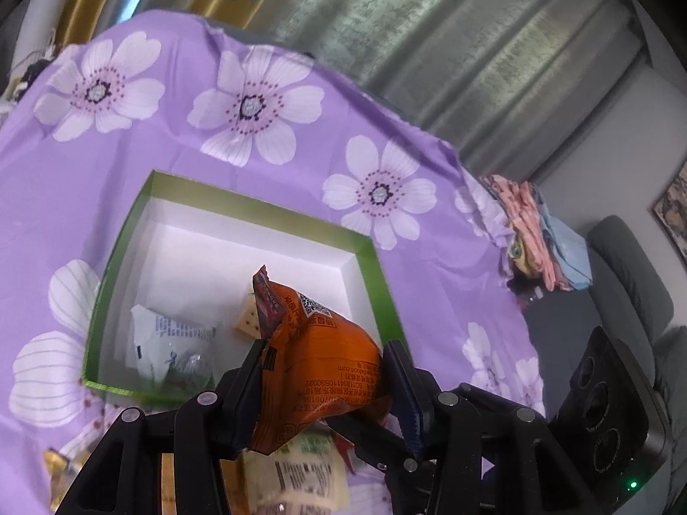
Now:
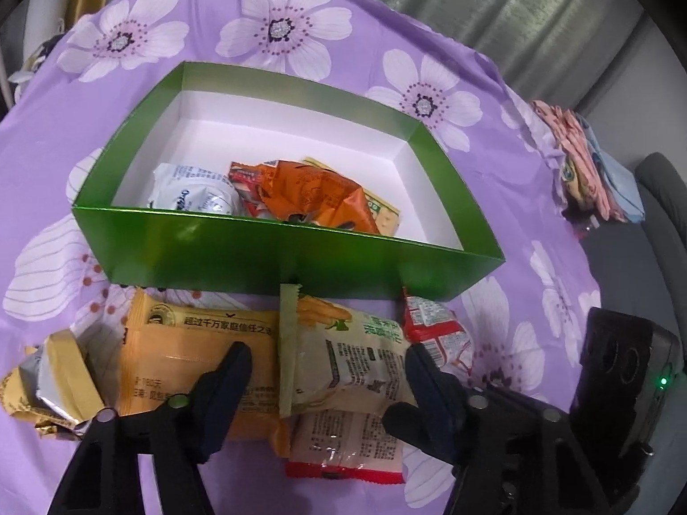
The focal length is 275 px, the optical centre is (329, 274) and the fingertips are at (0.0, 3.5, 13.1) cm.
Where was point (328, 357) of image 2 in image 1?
[277, 475]
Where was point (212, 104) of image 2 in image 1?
[177, 212]
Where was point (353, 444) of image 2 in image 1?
out of view
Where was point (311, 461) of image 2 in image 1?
out of view
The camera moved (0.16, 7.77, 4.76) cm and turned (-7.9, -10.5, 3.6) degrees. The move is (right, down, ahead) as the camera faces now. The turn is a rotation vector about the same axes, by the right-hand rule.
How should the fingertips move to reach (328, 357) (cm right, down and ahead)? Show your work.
Match in image 1: (277, 475)
Lens distortion: too large to triangulate
Depth by eye: about 11.9 cm
Right of the camera = (x - centre x) * depth / focal length = (328 - 329) * 11.9 / 275 = 0.0 cm
Down from the camera = (y - centre y) * depth / focal length = (357 - 274) * 11.9 / 275 = 3.6 cm
From the fingertips = (right, down, depth) - fingertips = (0.0, 3.6, 11.9) - (0.0, 3.5, 13.1) = (0.0, 0.1, -1.2) cm
Would the fingertips close on that exact spot? yes
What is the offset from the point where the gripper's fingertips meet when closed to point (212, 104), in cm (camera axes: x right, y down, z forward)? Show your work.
Match in image 1: (177, 212)
Lens distortion: too large to triangulate
Depth by eye: about 21.7 cm
Right of the camera: about -11.6 cm
Down from the camera: about -16.9 cm
From the fingertips = (right, down, depth) - fingertips = (-11.6, -16.9, 21.7) - (0.0, 3.5, 13.1) = (-11.6, -20.4, 8.6) cm
Would the fingertips close on that exact spot? no
